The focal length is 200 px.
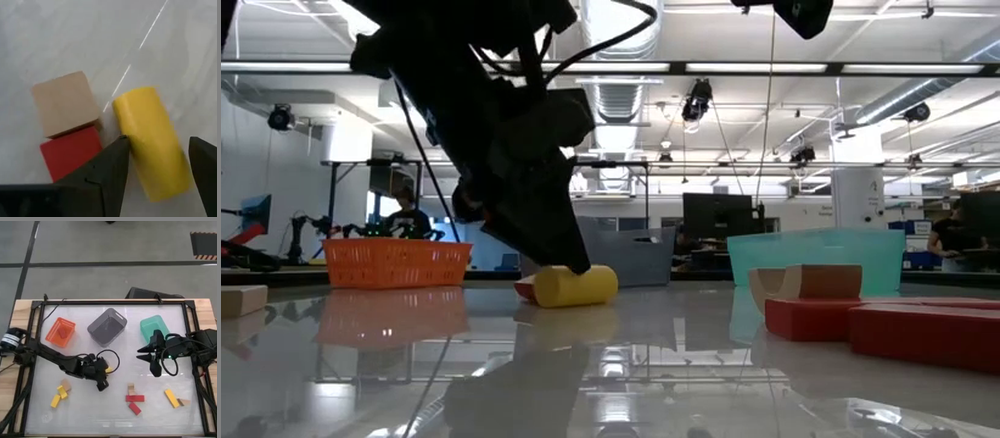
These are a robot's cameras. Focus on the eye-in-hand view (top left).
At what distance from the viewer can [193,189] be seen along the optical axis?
0.383ft

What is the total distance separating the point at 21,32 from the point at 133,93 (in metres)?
0.100

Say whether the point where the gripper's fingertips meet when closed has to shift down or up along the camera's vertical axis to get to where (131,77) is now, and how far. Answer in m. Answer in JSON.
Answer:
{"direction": "up", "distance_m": 0.042}

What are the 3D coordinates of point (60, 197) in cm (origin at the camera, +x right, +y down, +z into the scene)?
(-0.8, 1.6, 3.7)

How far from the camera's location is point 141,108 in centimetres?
10.8

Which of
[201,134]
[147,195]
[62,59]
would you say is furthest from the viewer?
[62,59]

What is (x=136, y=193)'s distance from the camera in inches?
4.68

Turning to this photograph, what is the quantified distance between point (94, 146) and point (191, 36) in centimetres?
11.5

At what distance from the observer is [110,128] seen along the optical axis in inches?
5.17

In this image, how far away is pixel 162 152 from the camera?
99 mm

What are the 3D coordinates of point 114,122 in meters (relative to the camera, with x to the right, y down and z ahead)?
(0.005, 0.009, 0.133)

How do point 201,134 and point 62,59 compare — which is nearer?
point 201,134

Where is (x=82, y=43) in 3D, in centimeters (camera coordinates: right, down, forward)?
(-1.8, -4.8, 15.0)

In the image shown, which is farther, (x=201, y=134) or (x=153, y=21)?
(x=153, y=21)

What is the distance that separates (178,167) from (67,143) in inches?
2.31

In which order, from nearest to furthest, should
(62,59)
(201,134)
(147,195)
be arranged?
1. (147,195)
2. (201,134)
3. (62,59)

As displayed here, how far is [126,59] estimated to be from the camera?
0.144 meters

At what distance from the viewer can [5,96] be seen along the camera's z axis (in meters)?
0.142

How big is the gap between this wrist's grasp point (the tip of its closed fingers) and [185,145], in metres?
0.030

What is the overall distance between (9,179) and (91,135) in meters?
0.063

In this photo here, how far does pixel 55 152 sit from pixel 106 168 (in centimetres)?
4.1

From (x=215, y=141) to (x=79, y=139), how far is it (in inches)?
3.55

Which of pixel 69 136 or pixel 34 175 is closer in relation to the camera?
pixel 69 136

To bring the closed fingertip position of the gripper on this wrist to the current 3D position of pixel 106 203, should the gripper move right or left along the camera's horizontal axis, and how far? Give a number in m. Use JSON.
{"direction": "left", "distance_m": 0.029}

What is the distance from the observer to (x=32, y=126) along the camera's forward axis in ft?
0.445

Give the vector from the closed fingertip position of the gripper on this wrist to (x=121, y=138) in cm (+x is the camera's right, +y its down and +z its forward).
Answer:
(-2.2, -0.5, -0.4)

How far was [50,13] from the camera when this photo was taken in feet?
0.521
